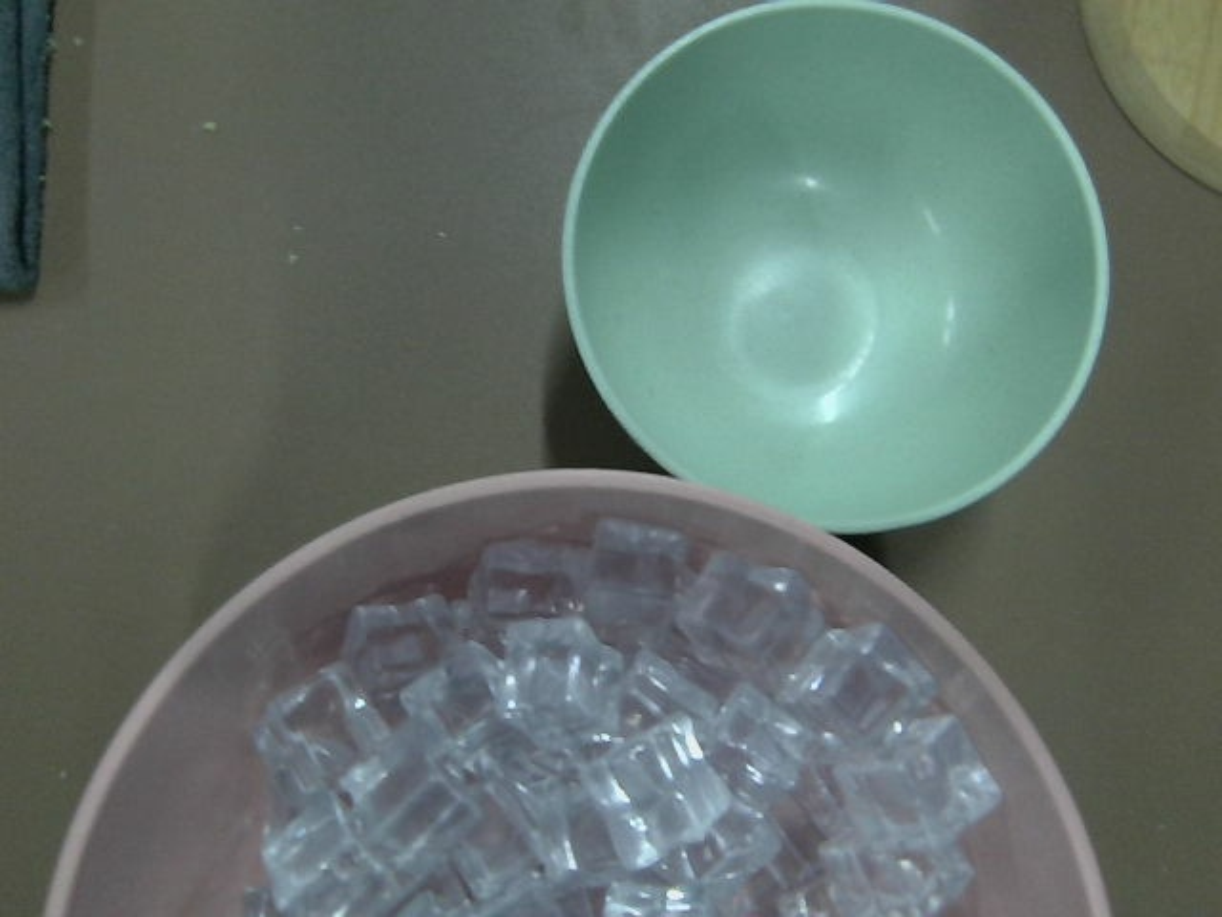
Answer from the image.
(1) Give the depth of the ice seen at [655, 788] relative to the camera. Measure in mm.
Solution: 210 mm
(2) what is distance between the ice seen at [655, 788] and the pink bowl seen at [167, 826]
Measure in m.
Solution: 0.107 m
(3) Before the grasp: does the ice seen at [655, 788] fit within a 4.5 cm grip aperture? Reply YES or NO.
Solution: YES
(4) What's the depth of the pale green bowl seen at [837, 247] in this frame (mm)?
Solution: 271 mm
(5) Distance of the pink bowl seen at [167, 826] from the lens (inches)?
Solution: 7.3 in
